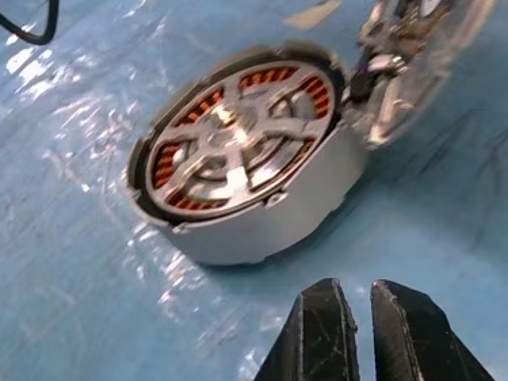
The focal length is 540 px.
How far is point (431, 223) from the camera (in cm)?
17.9
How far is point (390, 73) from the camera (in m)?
0.147
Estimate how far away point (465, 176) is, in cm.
18.2
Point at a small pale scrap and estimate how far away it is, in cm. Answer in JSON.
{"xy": [317, 14], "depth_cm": 27.9}
